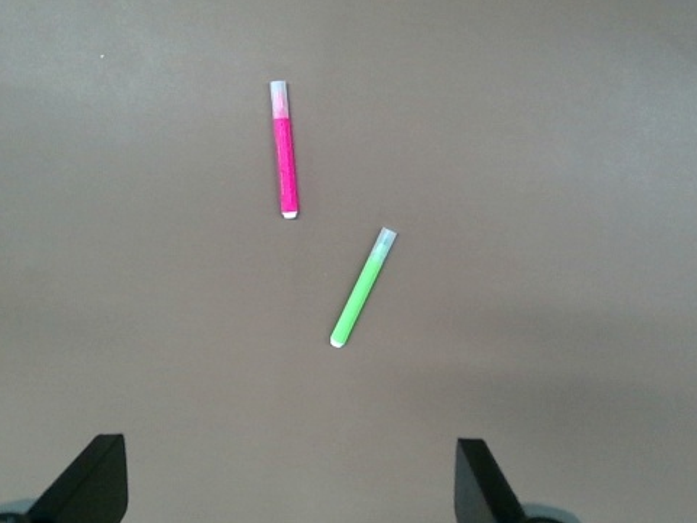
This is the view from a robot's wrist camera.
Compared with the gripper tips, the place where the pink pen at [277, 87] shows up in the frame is higher.
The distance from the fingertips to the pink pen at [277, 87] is 432 millimeters.
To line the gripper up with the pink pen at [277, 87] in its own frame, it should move 40 millimeters to the left and 169 millimeters up.
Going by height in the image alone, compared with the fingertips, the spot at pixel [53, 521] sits lower.
